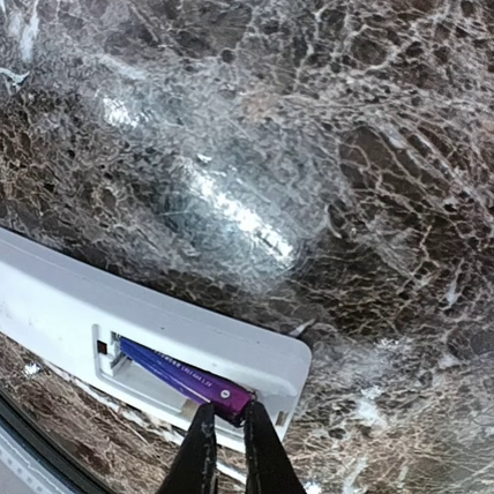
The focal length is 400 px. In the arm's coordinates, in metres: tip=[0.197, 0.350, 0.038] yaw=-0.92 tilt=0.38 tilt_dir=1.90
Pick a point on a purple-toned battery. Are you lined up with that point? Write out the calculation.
Purple-toned battery: at (195, 383)
Going straight down, the gripper lands at: (259, 362)
Error right in the picture ~ -0.010 m
Error up in the picture ~ 0.006 m (measured in the arm's xy plane; from this camera angle, the point appears below the landing spot)
Picture right, in the arm's axes = (cos(yaw), sin(yaw)) = (cos(-0.92), sin(-0.92)) = (0.606, -0.796)
Picture up, in the arm's axes = (-sin(yaw), cos(yaw)) = (0.796, 0.606)
Move = error right * picture right + error up * picture up = -0.010 * (0.606, -0.796) + 0.006 * (0.796, 0.606) = (-0.001, 0.012) m
Target = tip + move = (0.197, 0.350) + (-0.001, 0.012) = (0.196, 0.362) m
Distance to move = sqrt((-0.001)**2 + 0.012**2) = 0.012 m
Lined up (within 0.02 m)? 0.012 < 0.02, so yes
